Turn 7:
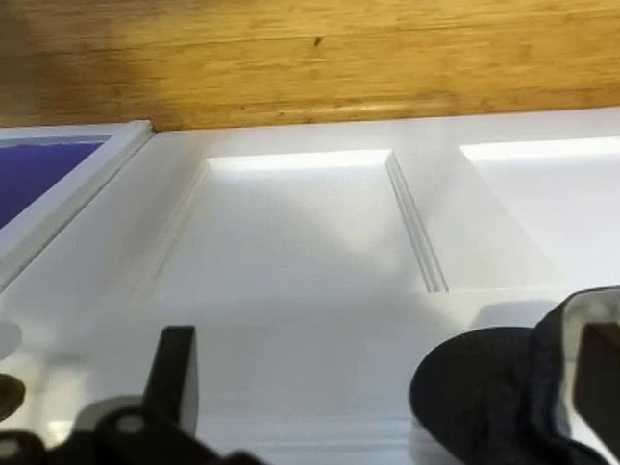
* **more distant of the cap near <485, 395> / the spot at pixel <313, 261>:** The spot at pixel <313, 261>
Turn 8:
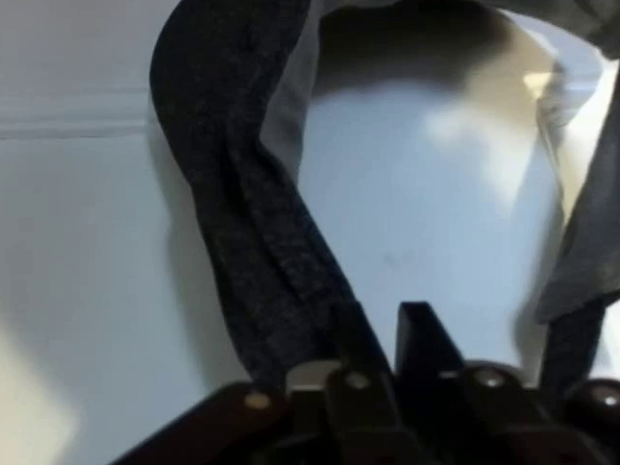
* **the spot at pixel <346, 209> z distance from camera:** 27.2 cm
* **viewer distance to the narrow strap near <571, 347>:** 21.6 cm
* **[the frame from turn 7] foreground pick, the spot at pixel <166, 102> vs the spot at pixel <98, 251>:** The spot at pixel <98, 251>
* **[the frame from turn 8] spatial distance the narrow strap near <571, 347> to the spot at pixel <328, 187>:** 10.9 cm
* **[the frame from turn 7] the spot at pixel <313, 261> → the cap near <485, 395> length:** 36.3 cm
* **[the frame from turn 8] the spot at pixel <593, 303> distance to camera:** 21.9 cm
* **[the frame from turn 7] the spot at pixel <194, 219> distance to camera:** 88.8 cm
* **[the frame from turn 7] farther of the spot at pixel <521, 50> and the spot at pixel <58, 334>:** The spot at pixel <521, 50>
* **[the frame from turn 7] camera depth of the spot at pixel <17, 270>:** 70.9 cm
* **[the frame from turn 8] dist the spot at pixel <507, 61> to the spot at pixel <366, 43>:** 6.3 cm
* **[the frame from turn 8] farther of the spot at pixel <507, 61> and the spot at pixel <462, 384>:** The spot at pixel <507, 61>
